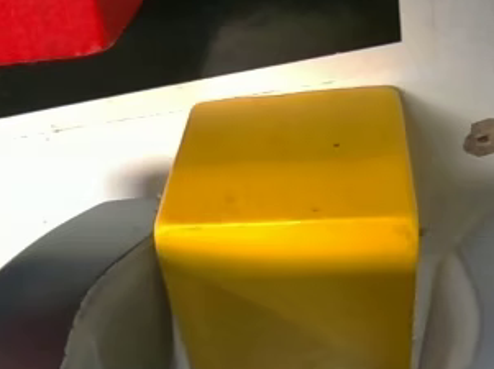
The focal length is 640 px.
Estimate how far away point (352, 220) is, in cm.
9.2
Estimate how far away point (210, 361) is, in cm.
11.6
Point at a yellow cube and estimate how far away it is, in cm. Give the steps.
Position in the image: (288, 233)
Opposite edges: (155, 238), (417, 238)
Apparent size = 417 - 155 = 262 px
True size: about 3.9 cm
Depth = focal length * true size / apparent size = 640 * 3.9 / 262 = 9.5 cm
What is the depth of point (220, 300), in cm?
10.5
